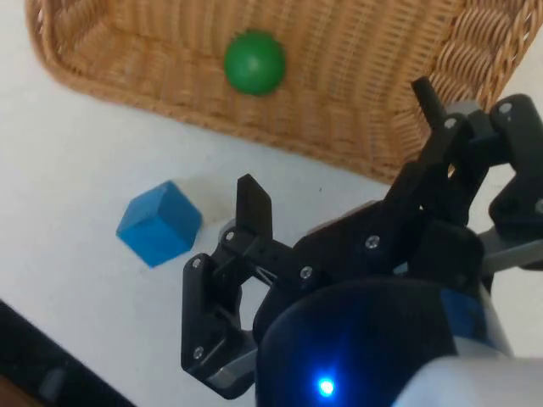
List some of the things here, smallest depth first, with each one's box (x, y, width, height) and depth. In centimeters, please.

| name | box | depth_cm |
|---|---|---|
| green ball | [224, 31, 62, 65] | 34.1 |
| wicker basket | [25, 0, 518, 181] | 39.3 |
| blue cube | [116, 181, 86, 86] | 43.9 |

